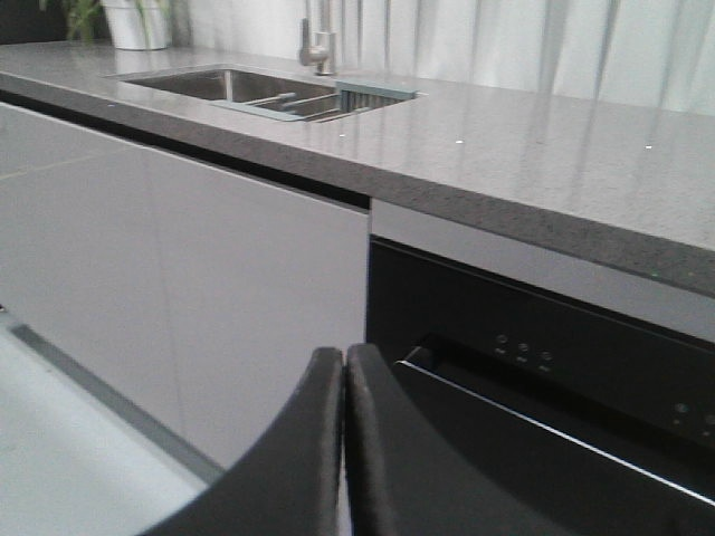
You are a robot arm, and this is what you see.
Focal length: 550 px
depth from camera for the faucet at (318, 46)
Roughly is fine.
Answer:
49in
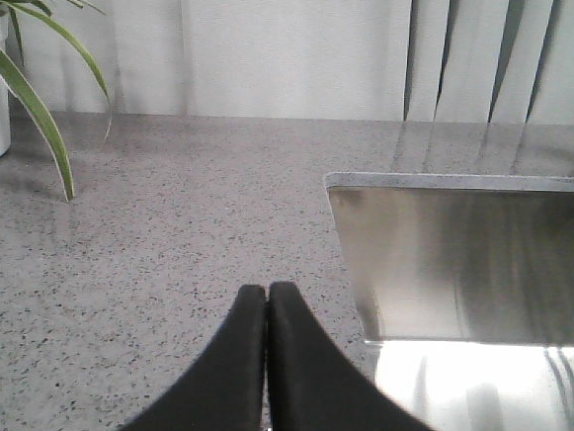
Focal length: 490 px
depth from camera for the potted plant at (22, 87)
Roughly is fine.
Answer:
15in
